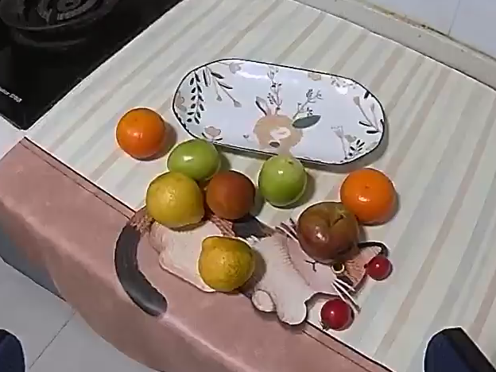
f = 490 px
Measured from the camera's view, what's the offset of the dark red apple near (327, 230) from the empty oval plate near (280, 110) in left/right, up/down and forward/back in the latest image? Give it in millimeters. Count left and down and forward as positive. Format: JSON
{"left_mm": -31, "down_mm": 148, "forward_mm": -154}
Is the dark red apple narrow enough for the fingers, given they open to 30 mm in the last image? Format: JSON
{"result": false}
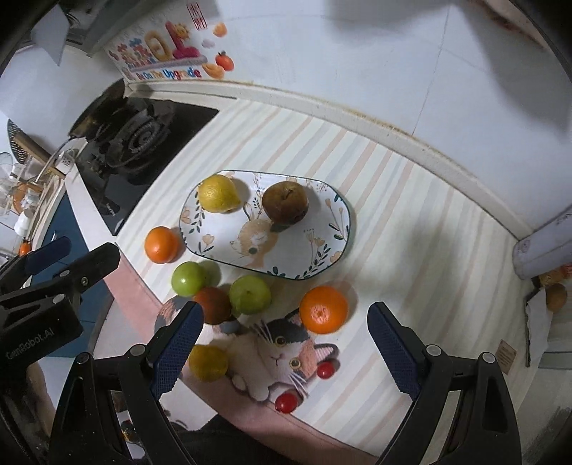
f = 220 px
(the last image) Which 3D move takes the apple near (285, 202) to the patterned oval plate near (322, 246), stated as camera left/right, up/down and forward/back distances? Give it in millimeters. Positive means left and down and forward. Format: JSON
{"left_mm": -54, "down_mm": 60, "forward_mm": 26}
